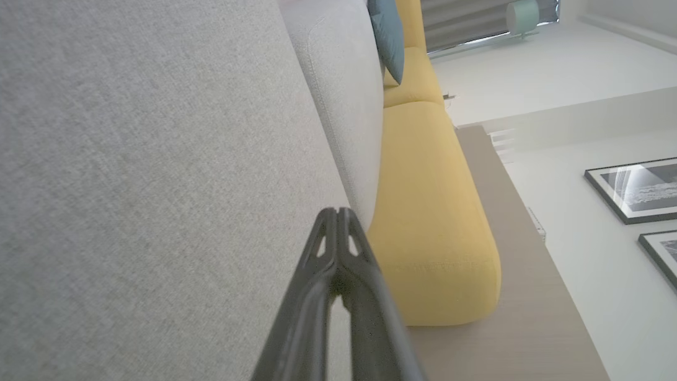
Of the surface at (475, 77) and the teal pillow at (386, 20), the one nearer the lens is the teal pillow at (386, 20).
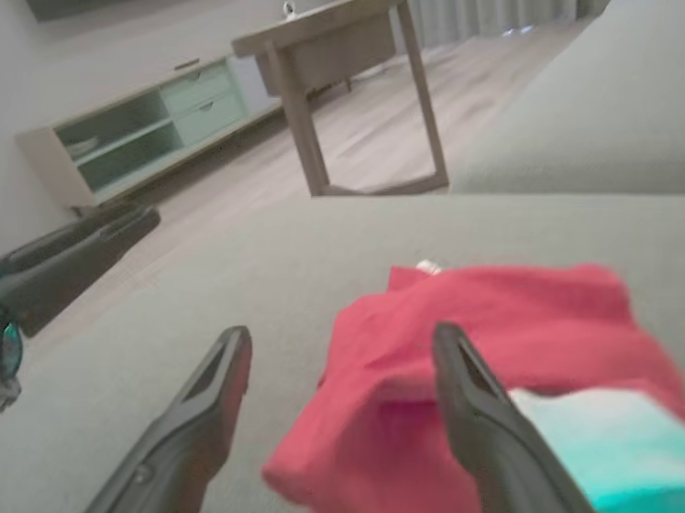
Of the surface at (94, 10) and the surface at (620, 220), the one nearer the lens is the surface at (620, 220).
